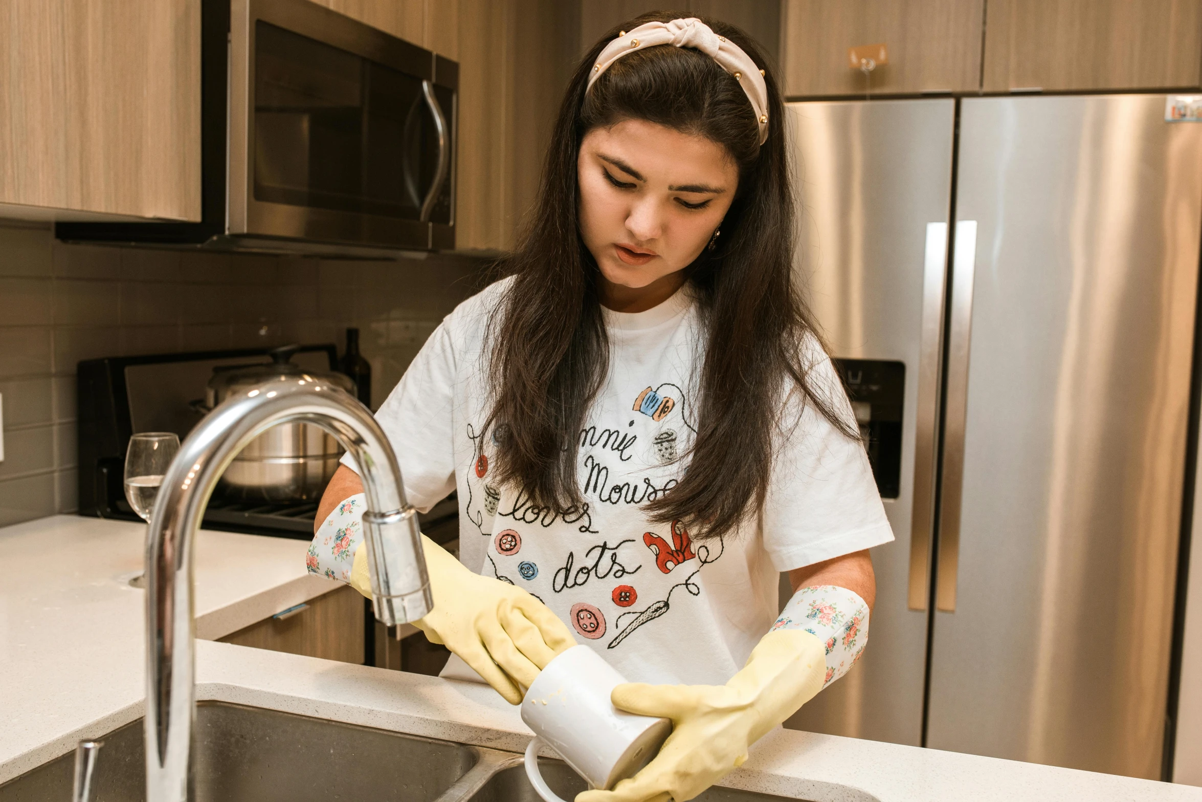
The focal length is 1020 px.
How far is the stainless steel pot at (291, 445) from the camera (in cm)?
175.2
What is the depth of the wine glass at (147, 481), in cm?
133.1
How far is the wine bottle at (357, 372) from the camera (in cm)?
229.7
